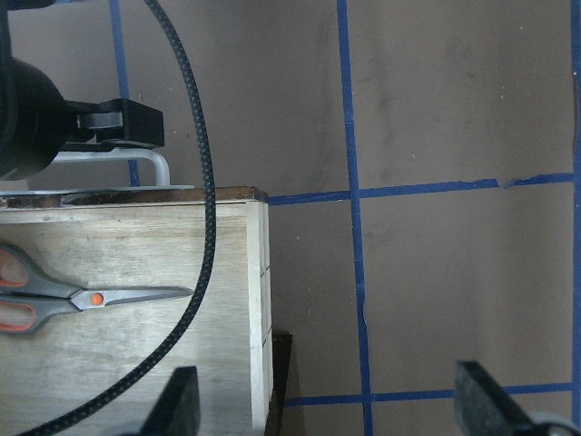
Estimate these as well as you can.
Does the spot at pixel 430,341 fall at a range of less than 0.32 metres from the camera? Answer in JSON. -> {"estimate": false}
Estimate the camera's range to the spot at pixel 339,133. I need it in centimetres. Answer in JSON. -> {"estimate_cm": 45}
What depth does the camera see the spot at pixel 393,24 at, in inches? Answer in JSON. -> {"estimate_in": 17}
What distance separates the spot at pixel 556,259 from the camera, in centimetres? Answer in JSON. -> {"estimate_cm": 45}
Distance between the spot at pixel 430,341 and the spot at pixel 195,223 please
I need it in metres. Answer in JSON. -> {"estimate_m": 0.29}
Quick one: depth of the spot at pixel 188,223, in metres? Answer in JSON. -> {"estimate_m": 0.37}
